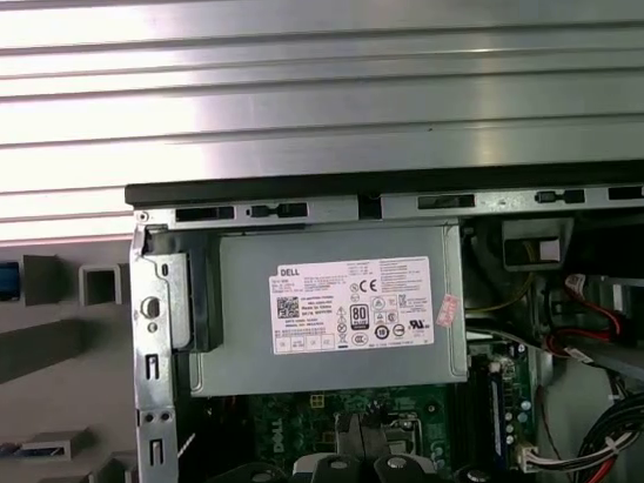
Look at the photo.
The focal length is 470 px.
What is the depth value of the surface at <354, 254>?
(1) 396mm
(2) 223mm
2
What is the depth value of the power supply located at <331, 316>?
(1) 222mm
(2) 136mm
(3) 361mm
1
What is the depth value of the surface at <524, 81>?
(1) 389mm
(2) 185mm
1
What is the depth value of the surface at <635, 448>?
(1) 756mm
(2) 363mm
2
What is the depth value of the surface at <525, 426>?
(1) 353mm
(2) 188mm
1
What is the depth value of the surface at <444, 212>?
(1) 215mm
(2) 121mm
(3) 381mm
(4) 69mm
1
